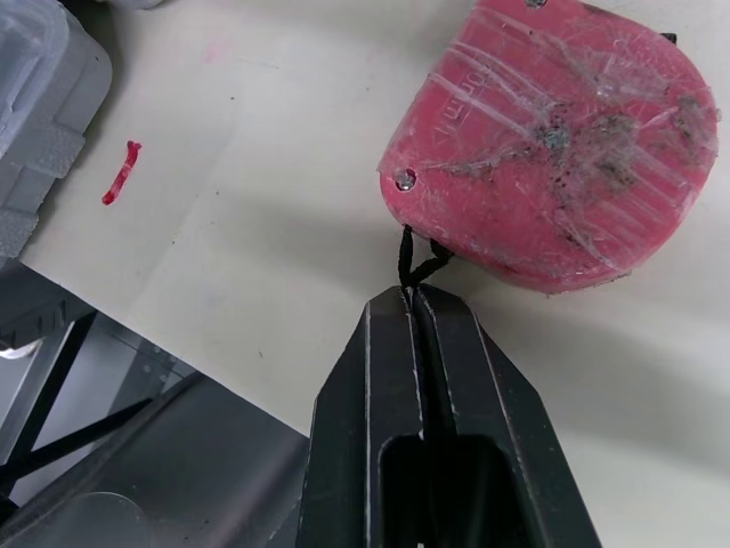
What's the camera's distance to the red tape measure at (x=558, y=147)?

I'd say 0.081 meters.

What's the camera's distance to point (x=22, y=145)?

I'd say 0.114 meters.

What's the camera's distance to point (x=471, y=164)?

I'd say 0.084 meters.

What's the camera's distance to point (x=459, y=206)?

I'd say 0.085 meters.

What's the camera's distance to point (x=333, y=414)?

I'd say 0.062 meters.

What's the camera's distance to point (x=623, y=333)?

I'd say 0.089 meters.

